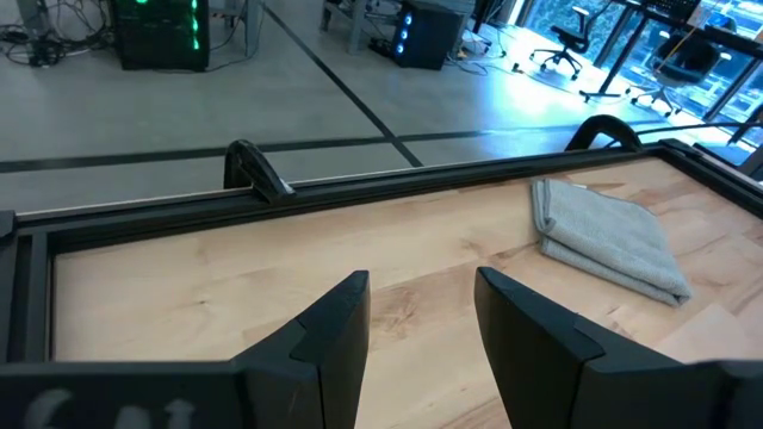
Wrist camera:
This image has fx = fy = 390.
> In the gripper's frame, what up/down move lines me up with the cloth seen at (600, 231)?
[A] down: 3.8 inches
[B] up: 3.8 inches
A
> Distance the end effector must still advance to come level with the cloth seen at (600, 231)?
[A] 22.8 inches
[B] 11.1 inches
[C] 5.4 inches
B
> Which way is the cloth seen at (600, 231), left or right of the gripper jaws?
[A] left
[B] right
B
